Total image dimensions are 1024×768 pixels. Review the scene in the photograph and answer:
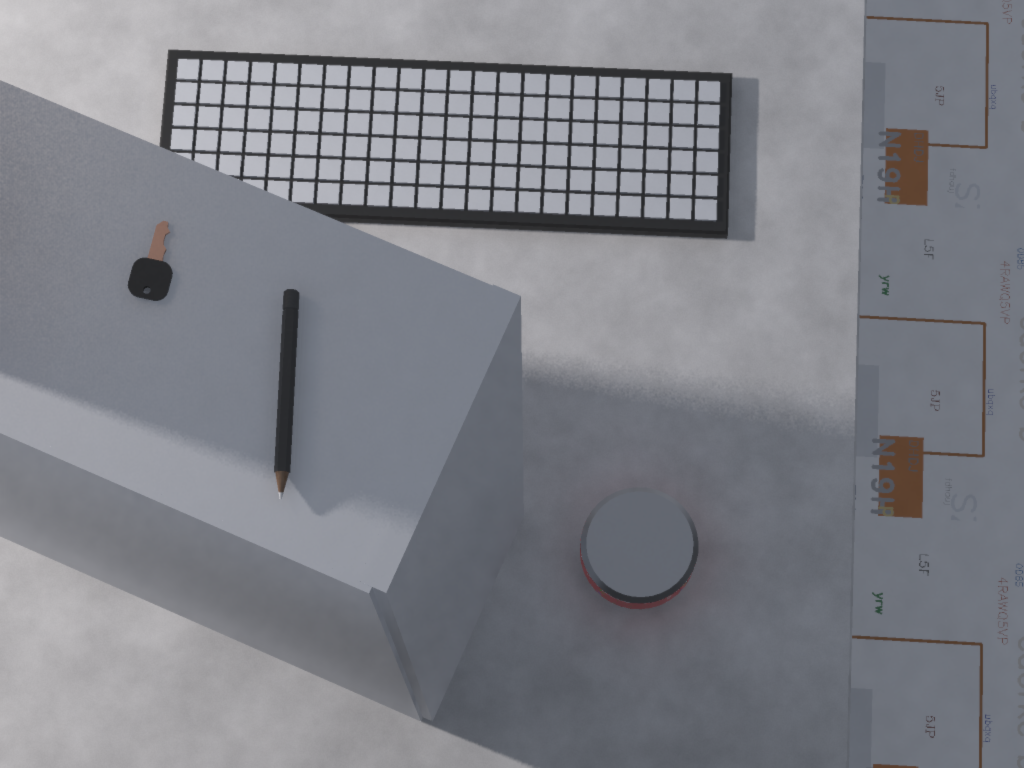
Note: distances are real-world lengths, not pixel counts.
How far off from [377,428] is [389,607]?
0.312 feet

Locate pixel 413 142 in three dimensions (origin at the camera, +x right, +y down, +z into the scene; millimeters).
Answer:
(-75, -183, 1803)

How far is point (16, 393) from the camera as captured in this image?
1185 millimetres

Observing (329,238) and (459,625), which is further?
(459,625)

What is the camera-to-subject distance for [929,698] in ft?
7.64

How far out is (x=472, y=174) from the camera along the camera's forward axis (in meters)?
1.80

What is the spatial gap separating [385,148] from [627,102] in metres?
0.19

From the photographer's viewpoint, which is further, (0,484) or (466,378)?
(0,484)

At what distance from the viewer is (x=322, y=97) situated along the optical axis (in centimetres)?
181.5

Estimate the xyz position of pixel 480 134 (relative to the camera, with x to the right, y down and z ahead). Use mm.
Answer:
(-24, -189, 1804)

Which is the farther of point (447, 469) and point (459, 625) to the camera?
point (459, 625)

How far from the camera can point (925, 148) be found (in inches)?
97.20

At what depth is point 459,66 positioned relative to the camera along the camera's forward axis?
1.82 m

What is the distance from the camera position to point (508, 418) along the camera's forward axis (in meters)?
1.37

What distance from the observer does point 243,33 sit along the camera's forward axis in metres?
1.84

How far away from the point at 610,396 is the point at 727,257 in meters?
0.14

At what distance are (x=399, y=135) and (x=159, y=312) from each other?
636 mm
